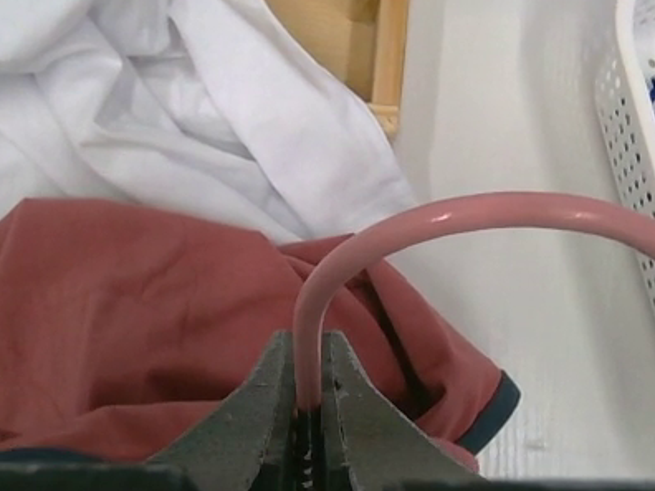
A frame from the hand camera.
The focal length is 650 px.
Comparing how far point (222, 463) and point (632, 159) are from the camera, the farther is point (632, 159).
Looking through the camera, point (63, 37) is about 30.8 cm away.
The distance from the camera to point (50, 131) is 33.1 cm.
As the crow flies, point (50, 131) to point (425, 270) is 22.6 cm.
